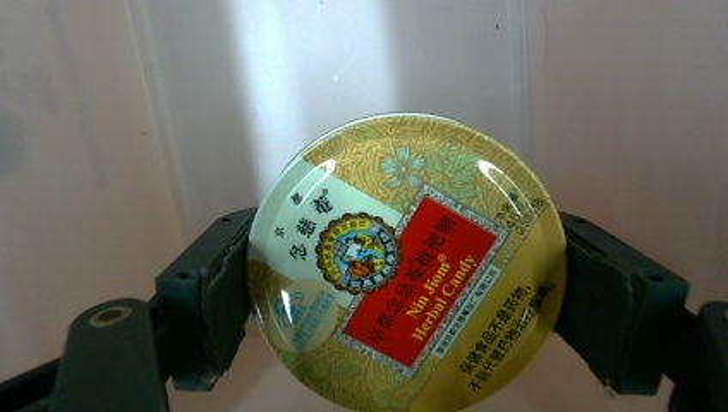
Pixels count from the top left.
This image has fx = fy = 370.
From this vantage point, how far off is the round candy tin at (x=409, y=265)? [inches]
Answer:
~3.1 inches
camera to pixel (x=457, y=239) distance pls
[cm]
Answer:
~7.7 centimeters
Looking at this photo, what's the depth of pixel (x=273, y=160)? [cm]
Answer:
~14.8 centimeters
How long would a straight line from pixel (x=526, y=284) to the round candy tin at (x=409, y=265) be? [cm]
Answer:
~2.5 centimeters
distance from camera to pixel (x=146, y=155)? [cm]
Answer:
~14.4 centimeters
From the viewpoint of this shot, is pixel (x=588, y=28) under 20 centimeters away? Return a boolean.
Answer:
true
